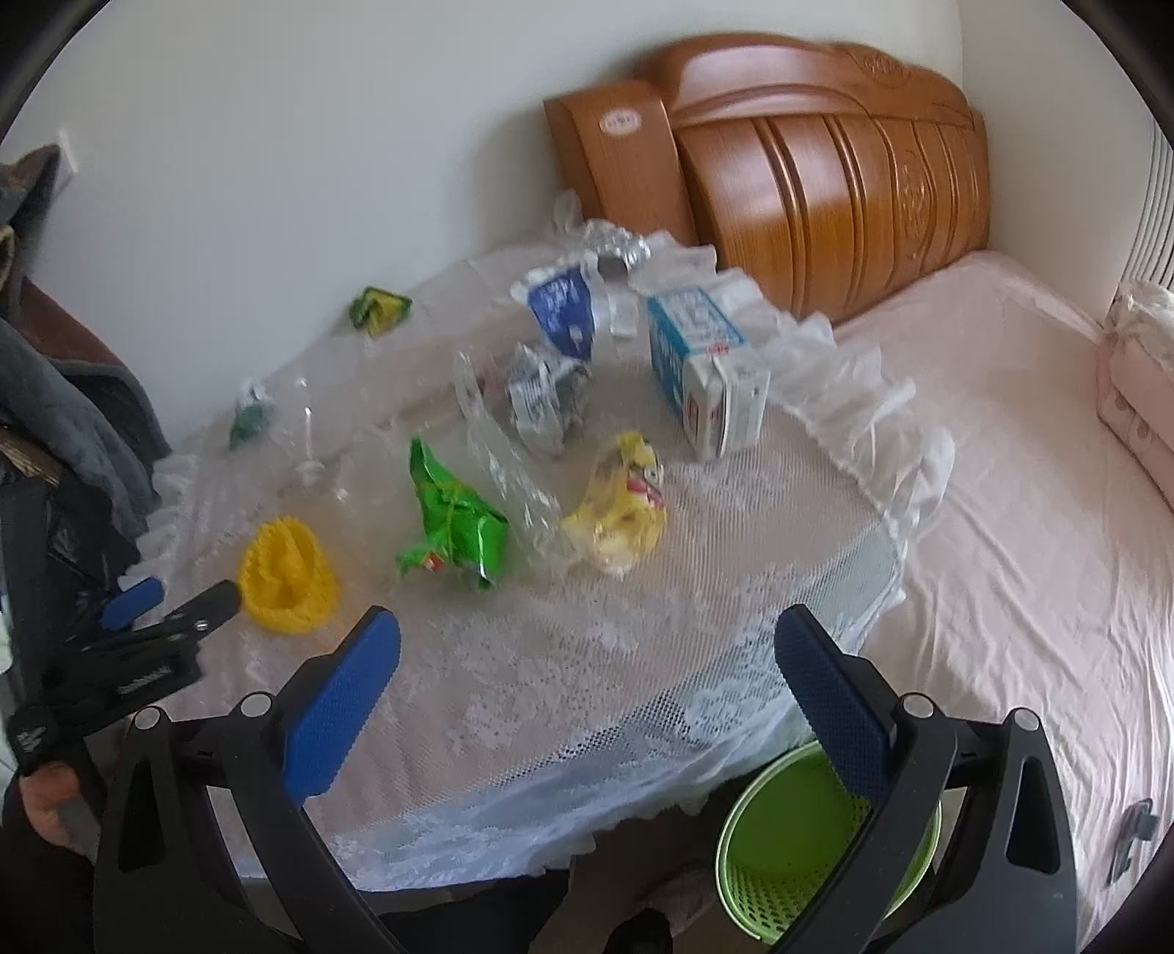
Prompt: From the camera's point of view, which is nearer: the green wrapper seen at (452, 518) or the wooden headboard seen at (808, 162)?
Response: green wrapper

Prompt: From the camera's point of view, which is nearer: the yellow wrapper seen at (624, 503) or the crumpled silver wrapper seen at (544, 393)?
Response: yellow wrapper

Prompt: From the camera's point of view, which is nearer: the milk carton seen at (705, 368) or the blue pouch seen at (562, 309)?
Response: milk carton

Prompt: How wide is the yellow wrapper seen at (624, 503) from the gripper's point of view? In centimeters, please. Leave out the unit.
Response: 4.8

